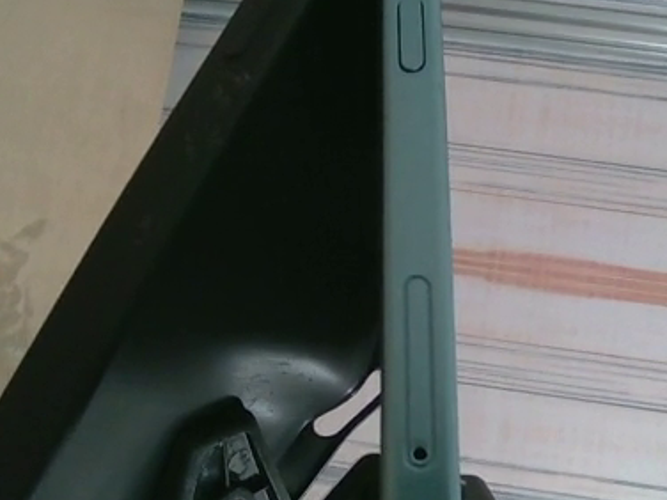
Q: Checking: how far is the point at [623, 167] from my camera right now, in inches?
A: I'd estimate 26.6 in.
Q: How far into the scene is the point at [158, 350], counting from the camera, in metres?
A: 0.101 m from the camera.
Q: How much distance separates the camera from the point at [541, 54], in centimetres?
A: Approximately 69.9 cm.
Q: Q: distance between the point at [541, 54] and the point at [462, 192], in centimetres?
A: Roughly 16.6 cm in a straight line.
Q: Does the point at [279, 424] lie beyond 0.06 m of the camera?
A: Yes
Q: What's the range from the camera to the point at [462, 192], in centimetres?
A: Roughly 69.9 cm.
